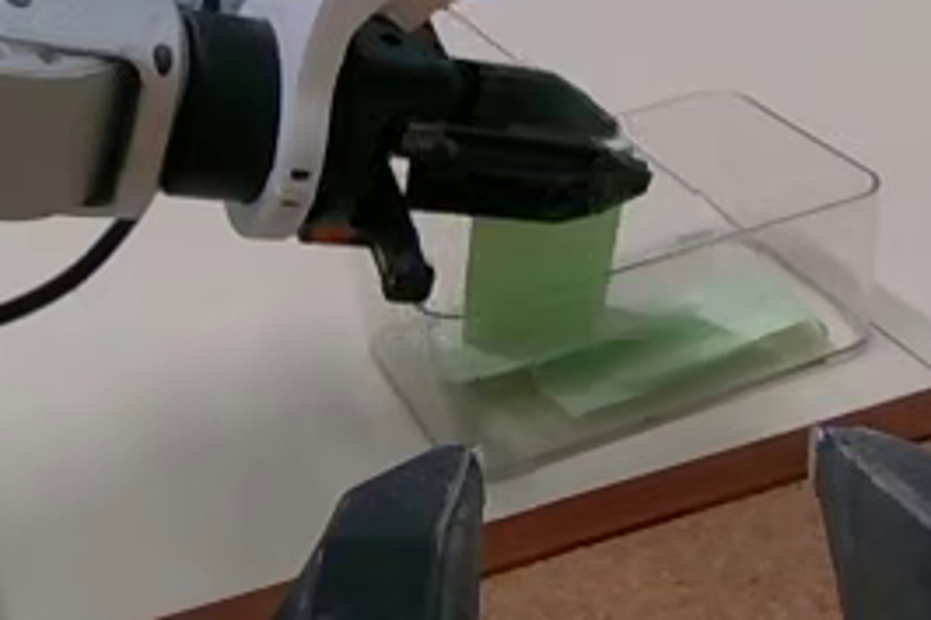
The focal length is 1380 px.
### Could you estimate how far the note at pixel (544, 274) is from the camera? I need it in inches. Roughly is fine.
16 inches

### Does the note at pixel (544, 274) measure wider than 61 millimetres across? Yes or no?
no

